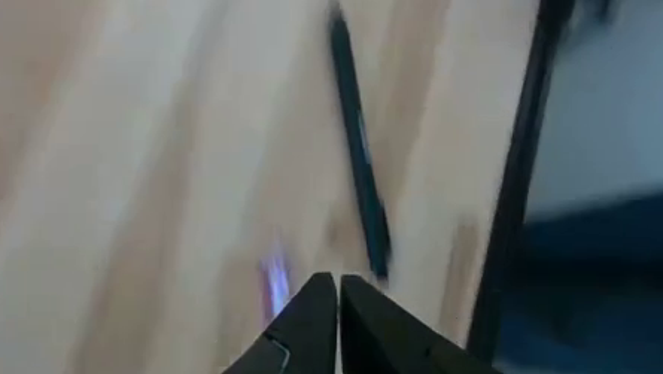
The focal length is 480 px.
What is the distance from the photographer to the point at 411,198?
26.4 centimetres

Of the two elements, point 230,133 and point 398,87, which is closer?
point 230,133

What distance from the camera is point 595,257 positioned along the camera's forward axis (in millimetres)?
304

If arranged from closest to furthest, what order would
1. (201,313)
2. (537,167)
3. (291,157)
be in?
(201,313) < (291,157) < (537,167)

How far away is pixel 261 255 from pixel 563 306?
19.0 cm

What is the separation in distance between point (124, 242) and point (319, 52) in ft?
0.441

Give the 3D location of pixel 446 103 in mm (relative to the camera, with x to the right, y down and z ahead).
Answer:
(64, -47, 282)

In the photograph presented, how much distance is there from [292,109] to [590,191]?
0.196m

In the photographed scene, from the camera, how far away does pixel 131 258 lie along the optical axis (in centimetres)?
20.0

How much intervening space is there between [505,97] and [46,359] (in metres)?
0.278

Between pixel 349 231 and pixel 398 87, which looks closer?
pixel 349 231

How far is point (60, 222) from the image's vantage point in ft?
0.623

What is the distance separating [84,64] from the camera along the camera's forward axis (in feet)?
0.663

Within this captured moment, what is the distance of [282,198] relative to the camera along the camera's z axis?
0.233m

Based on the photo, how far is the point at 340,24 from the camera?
0.845 feet

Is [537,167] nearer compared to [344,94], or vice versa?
[344,94]

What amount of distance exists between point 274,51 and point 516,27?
163 millimetres

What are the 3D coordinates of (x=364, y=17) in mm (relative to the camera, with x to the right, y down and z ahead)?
(17, -91, 266)

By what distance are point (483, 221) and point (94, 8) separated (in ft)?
0.746

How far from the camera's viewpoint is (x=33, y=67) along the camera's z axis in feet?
0.635

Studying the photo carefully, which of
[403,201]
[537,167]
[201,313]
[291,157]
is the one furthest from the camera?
[537,167]

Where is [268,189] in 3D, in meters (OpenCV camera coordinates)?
(-0.030, 0.002, 0.230)

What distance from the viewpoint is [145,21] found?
21.6 cm
